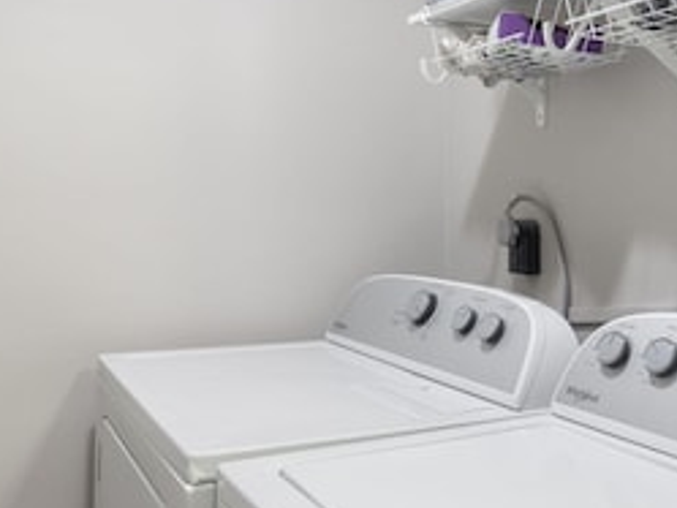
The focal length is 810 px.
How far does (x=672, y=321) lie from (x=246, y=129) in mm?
1240

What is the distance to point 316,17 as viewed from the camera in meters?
2.15

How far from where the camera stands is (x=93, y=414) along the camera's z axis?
6.42 feet

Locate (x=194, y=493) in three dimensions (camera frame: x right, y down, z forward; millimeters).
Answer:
(-183, 304, 1047)

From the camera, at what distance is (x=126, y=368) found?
170 cm

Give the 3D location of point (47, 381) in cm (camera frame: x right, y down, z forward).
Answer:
(-68, 30, 191)

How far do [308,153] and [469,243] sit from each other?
0.50 m

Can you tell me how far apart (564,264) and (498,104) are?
1.59ft

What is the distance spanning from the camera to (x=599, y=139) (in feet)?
5.75

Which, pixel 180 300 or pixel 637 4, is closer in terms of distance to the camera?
pixel 637 4

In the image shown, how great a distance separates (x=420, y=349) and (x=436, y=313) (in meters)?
0.08

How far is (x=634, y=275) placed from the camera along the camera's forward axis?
1655mm

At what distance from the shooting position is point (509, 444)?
113cm

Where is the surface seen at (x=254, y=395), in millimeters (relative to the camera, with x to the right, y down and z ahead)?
(-148, 247, 1436)

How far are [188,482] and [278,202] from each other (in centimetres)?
114

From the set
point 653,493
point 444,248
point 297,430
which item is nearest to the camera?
point 653,493

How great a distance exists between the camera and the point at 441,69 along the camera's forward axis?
1986mm

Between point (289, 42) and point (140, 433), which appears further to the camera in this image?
point (289, 42)

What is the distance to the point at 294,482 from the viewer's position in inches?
38.4

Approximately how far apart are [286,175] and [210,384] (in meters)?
0.75

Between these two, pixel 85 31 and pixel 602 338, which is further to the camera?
pixel 85 31

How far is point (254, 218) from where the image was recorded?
6.85 feet

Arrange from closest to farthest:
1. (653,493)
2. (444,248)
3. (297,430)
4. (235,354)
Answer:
(653,493)
(297,430)
(235,354)
(444,248)
